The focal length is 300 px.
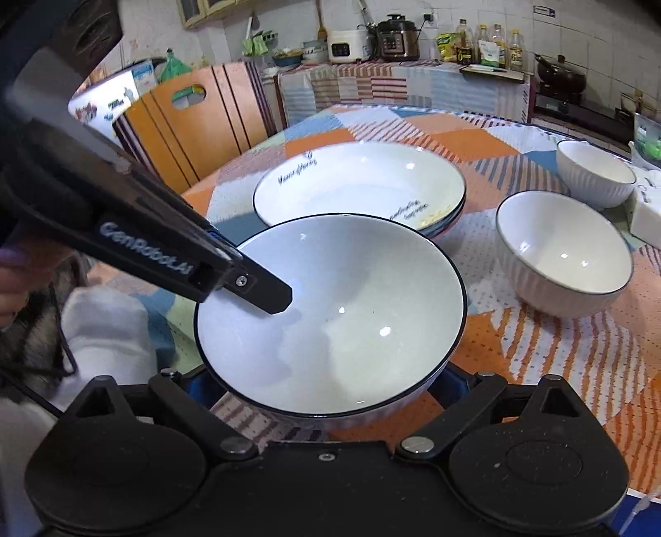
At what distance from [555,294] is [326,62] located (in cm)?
188.7

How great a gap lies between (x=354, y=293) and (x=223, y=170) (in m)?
0.441

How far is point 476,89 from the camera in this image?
0.968m

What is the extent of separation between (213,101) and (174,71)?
1.885 m

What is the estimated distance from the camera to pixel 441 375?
10.6cm

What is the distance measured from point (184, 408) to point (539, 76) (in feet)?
5.452

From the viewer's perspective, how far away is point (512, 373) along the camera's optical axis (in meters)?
0.171

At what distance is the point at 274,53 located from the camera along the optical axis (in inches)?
63.49

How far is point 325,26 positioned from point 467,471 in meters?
2.158

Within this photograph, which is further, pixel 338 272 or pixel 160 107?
pixel 160 107

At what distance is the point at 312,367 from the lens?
0.142 meters

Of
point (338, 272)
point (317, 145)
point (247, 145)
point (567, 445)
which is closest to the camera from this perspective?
point (567, 445)

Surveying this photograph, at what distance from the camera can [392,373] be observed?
0.423ft

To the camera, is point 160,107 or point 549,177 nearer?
point 549,177

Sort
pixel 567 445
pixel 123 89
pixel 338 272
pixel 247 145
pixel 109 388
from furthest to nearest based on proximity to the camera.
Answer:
pixel 123 89 > pixel 247 145 > pixel 338 272 > pixel 109 388 > pixel 567 445

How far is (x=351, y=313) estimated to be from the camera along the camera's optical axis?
16.1cm

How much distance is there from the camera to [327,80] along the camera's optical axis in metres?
1.332

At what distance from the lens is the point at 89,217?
6.5cm

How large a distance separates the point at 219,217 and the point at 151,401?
341mm

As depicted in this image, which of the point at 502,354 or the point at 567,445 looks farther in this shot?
the point at 502,354

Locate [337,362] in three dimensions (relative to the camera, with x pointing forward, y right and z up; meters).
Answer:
(0.145, 0.005, -0.035)

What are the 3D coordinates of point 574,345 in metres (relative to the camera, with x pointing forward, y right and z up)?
(0.168, 0.180, -0.041)

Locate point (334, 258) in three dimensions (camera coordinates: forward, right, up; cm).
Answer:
(16.7, 0.4, 1.6)
